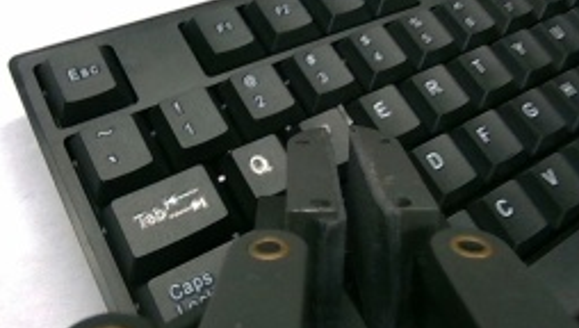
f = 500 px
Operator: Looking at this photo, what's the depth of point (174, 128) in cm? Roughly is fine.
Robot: 12 centimeters
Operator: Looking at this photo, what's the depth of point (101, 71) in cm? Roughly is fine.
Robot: 12 centimeters
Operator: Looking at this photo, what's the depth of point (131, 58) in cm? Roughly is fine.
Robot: 13 centimeters
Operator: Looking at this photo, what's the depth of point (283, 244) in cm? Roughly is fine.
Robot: 7 centimeters
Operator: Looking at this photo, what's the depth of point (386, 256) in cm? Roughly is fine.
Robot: 8 centimeters
